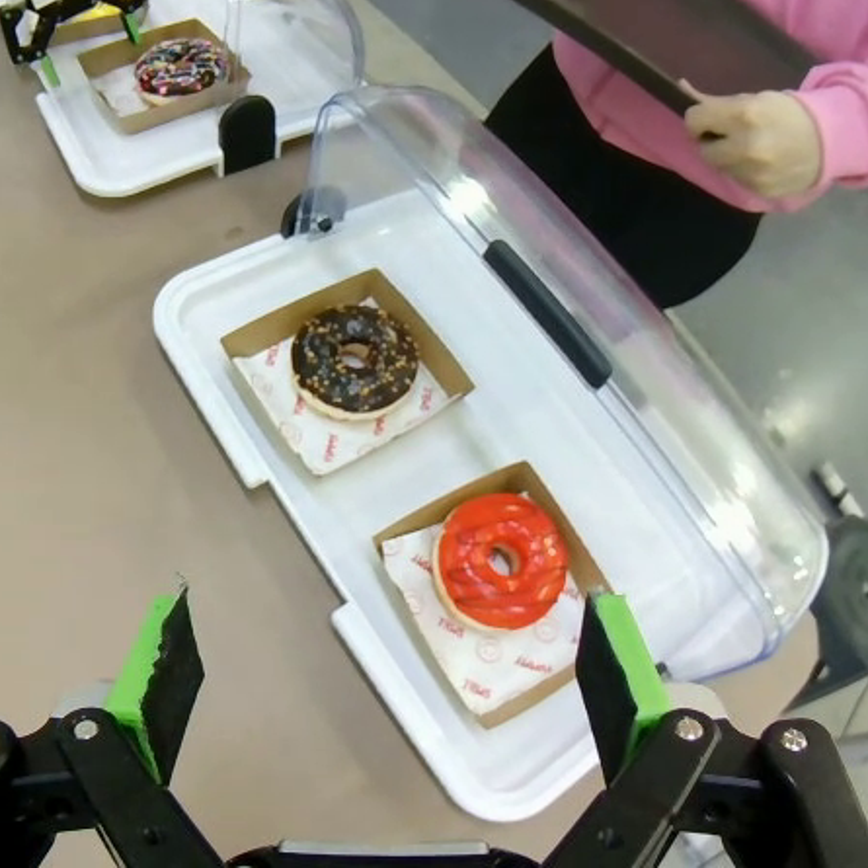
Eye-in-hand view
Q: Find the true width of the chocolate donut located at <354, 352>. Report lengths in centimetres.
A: approximately 9.0 centimetres
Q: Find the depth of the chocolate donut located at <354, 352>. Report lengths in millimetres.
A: approximately 511 millimetres
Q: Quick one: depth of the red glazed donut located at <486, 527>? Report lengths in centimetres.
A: approximately 45.6 centimetres
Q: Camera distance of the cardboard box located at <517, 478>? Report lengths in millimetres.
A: approximately 488 millimetres
